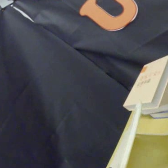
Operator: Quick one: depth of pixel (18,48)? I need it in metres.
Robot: 1.109 metres.
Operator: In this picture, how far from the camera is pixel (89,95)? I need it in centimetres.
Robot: 108.4 centimetres.
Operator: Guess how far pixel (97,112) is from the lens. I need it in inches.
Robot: 41.9 inches.
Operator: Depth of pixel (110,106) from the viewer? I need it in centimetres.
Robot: 107.1 centimetres.
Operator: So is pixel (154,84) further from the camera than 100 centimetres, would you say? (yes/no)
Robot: No.
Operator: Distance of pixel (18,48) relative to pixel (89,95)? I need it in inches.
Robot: 30.2 inches.
